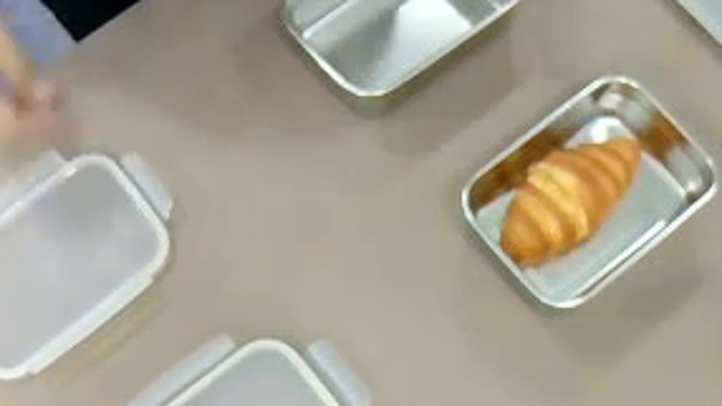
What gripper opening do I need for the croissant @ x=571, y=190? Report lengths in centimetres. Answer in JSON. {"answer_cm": 6.8}
